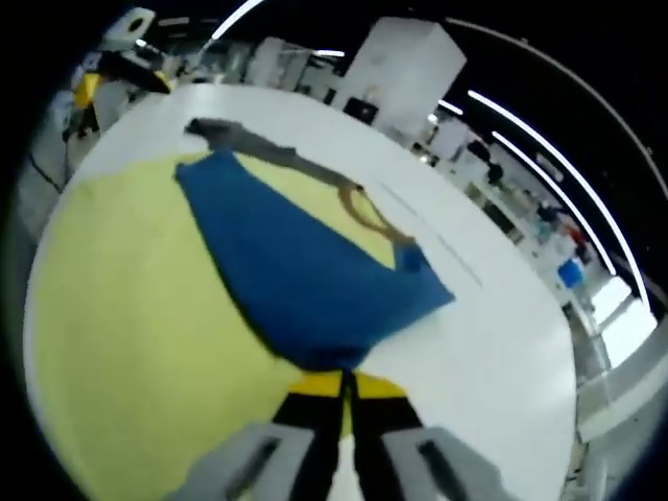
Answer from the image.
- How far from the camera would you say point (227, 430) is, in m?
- Point (227, 430) sits about 0.080 meters away.
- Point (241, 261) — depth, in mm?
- Depth: 154 millimeters.
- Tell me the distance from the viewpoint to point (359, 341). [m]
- Maybe 0.141 meters.
